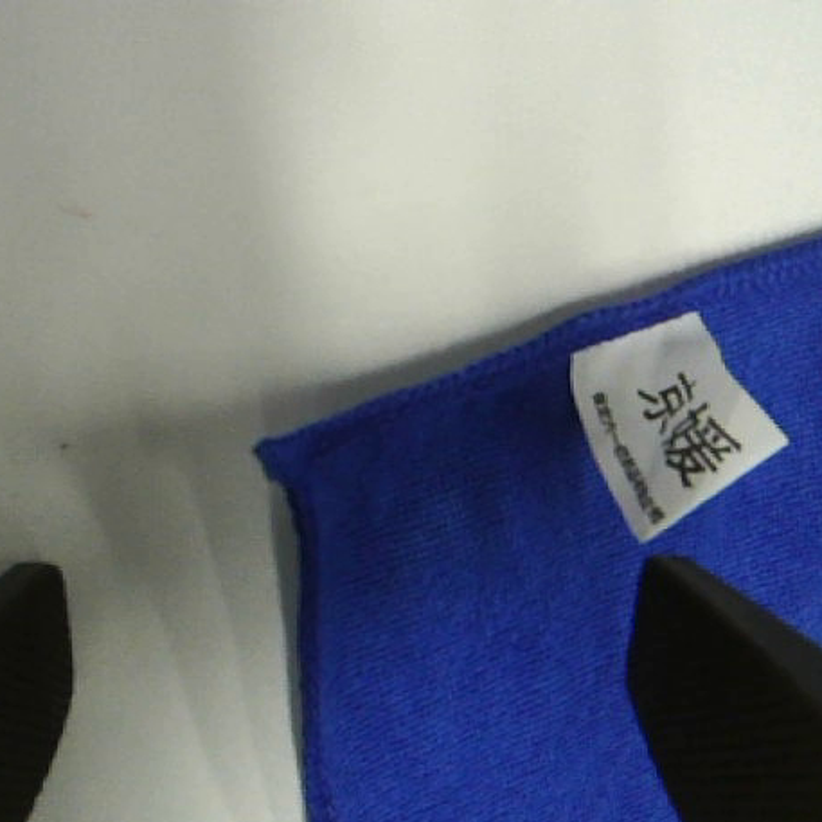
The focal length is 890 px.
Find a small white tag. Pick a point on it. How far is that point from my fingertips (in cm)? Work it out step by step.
Where the fingertips would meet: pixel (346, 625), depth ≈ 12.1 cm
Small white tag: pixel (677, 430), depth ≈ 14.6 cm
Ahead = object depth - fingertip depth = 14.6 - 12.1 = 2.5 cm
Right of the fingertips ≈ 5.4 cm
Down from the fingertips ≈ -2.5 cm
Straight-line distance = √(ahead² + right² + down²) = √(2.5² + 5.4² + (-2.5)²) = 6.5 cm
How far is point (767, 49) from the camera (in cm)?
15.7
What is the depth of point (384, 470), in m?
0.144
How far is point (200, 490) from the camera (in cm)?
13.8
